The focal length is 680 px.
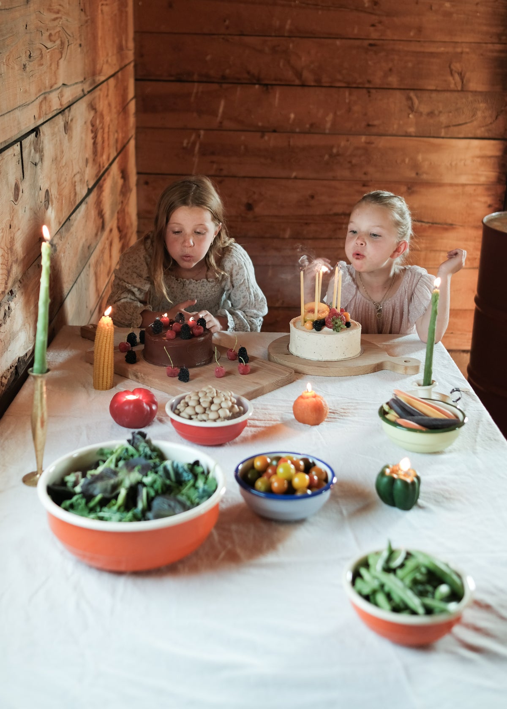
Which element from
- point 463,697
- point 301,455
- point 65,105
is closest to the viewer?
point 463,697

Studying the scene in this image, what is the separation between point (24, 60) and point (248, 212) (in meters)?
1.96

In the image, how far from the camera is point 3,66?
4.20 ft

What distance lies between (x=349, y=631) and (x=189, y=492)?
276mm

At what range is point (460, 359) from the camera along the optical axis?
12.0 feet

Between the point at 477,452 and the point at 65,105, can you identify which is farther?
the point at 65,105

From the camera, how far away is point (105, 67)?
240cm

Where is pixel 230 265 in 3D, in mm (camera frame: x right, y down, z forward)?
(-79, -301, 2275)

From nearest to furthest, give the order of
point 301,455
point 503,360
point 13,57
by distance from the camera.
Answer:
1. point 301,455
2. point 13,57
3. point 503,360

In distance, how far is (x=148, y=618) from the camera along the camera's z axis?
792 millimetres

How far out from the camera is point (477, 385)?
2582 millimetres

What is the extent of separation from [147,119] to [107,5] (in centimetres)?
81

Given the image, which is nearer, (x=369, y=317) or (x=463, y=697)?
(x=463, y=697)

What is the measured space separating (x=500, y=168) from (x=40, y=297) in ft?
9.54

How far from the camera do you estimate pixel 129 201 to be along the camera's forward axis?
124 inches

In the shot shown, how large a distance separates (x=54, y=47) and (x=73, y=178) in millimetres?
374

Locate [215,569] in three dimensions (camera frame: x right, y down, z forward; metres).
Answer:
(-0.05, 0.28, 0.88)

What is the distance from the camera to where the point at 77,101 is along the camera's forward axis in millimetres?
1973

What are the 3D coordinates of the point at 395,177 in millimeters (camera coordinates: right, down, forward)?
(689, -859, 3287)

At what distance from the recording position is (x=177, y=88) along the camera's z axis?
314 centimetres

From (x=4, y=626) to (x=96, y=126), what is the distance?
187cm

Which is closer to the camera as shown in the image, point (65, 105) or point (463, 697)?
point (463, 697)

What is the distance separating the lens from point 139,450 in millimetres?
1015
